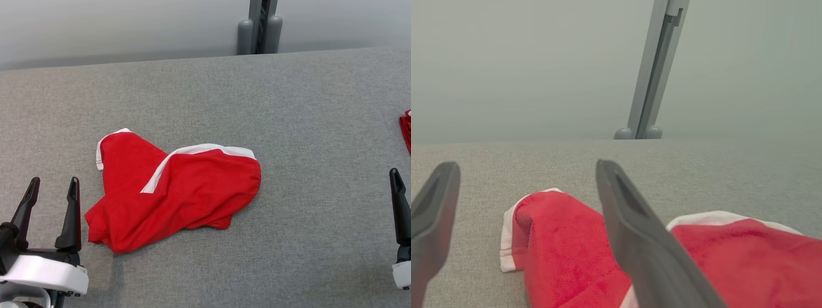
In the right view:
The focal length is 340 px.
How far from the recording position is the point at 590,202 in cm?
34.8

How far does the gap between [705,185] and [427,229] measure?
371 millimetres

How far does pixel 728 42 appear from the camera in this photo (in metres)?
0.789

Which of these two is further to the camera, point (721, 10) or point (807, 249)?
point (721, 10)

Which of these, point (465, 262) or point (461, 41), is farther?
point (461, 41)

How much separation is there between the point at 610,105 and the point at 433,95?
37.9 centimetres

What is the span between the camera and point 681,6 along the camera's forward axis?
0.715 metres

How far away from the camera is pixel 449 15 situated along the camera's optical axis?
0.559 meters

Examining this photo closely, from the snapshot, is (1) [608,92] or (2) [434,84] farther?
(1) [608,92]

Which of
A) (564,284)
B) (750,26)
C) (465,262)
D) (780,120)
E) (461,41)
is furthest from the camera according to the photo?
(780,120)

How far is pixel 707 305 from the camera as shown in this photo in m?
0.067

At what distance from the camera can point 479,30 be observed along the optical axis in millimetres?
593

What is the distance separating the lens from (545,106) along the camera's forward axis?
28.41 inches

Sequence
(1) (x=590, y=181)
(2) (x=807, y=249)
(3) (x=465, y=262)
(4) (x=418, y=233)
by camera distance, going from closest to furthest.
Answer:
(4) (x=418, y=233) < (3) (x=465, y=262) < (2) (x=807, y=249) < (1) (x=590, y=181)

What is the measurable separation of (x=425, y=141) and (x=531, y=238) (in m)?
0.551

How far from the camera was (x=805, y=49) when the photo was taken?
856 millimetres

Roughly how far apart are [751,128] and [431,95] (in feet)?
2.481

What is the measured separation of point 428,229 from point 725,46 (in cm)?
80.6

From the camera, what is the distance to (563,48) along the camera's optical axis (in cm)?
66.7

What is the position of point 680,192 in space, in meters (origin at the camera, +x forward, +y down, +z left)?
(0.392, 0.041, -0.065)

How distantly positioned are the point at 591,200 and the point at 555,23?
0.421 metres

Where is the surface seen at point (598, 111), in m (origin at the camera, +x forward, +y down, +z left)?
(0.775, -0.093, 0.041)

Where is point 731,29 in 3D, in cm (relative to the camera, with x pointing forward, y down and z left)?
(77.3, -26.0, -23.3)
